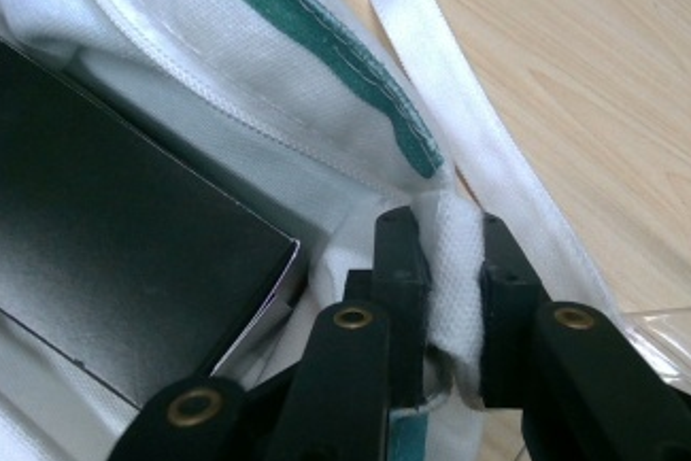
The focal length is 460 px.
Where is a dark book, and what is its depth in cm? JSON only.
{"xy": [111, 251], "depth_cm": 10.6}
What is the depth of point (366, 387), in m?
0.06
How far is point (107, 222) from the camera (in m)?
0.11
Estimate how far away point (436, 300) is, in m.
0.08
